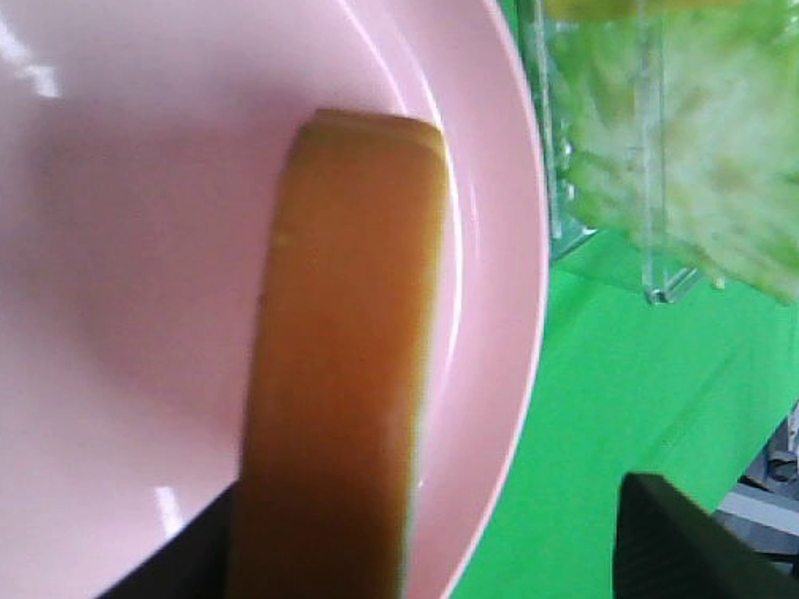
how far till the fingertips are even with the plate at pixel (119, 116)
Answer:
That'd be 0.056 m.
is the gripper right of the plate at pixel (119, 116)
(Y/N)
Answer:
Y.
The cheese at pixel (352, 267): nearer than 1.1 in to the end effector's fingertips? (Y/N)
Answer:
N.
